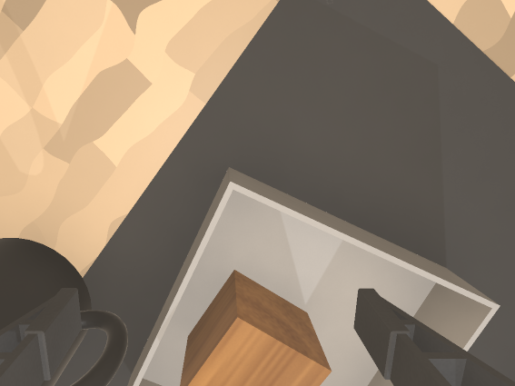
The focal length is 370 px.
The mug is to the right of the end effector, true?
Answer:
nope
The block is to the right of the end effector, true?
Answer:
yep
The tray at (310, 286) is to the right of the end effector, true?
Answer:
yep
The spot at (256, 303) is to the right of the end effector, true?
Answer:
yep
